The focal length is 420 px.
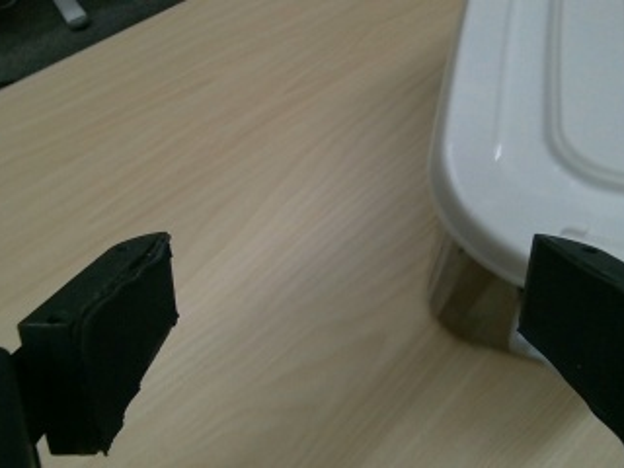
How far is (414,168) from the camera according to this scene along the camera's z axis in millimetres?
301

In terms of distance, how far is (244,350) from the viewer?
0.242 meters

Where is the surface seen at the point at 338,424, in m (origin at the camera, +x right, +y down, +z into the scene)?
(0.014, 0.100, 0.221)

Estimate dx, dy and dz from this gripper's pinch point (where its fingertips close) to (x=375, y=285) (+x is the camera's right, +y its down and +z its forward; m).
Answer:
(0.029, 0.024, 0.145)

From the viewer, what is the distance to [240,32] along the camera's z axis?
38.7 centimetres

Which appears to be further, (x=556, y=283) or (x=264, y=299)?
(x=264, y=299)

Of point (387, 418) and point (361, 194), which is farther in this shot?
point (361, 194)

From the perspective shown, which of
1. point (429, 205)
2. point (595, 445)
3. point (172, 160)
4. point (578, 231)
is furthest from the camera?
point (172, 160)

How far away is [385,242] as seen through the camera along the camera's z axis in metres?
0.273

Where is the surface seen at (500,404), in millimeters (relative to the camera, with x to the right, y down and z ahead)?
(100, 90, 223)

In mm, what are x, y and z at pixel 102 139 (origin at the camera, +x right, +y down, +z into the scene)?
(-163, -74, 328)

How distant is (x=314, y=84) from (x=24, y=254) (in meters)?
0.247

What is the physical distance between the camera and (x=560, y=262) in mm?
82

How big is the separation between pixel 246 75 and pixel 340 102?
86mm

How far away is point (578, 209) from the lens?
129 millimetres

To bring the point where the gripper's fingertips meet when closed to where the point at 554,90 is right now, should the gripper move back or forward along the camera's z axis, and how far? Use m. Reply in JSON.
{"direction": "forward", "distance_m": 0.038}

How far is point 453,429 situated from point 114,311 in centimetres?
20.2

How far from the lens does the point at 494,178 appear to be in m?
0.135

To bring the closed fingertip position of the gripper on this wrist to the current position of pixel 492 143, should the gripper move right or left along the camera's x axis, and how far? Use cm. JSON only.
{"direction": "right", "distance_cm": 5.2}

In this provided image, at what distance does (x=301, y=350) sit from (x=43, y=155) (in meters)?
0.250

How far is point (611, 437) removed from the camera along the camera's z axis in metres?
0.214

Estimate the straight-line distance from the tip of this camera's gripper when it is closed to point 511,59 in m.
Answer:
0.112

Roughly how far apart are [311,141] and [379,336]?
15.3cm

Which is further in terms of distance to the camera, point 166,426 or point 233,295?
point 233,295

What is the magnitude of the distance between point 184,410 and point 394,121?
24.4 cm

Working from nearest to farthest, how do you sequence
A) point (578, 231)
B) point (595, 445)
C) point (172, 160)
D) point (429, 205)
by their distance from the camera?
1. point (578, 231)
2. point (595, 445)
3. point (429, 205)
4. point (172, 160)

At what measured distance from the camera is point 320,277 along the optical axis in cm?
26.2
